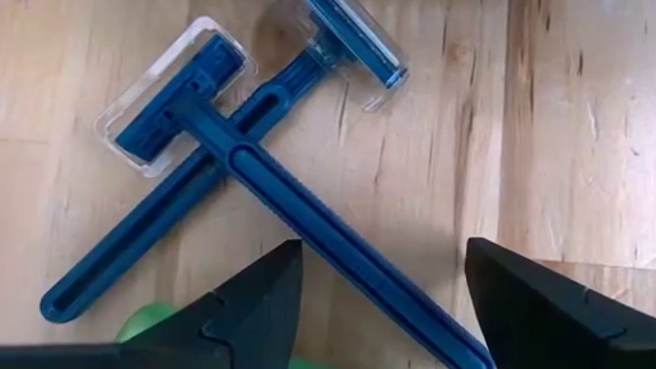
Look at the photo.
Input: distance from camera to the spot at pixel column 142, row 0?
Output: About 12.6 centimeters
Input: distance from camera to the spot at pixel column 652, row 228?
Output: About 10.3 centimeters
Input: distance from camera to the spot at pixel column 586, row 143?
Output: About 10.8 centimeters
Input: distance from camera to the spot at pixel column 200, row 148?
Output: About 11.4 centimeters
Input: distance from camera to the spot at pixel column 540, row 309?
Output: About 7.0 centimeters
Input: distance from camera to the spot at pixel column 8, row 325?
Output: About 11.5 centimeters
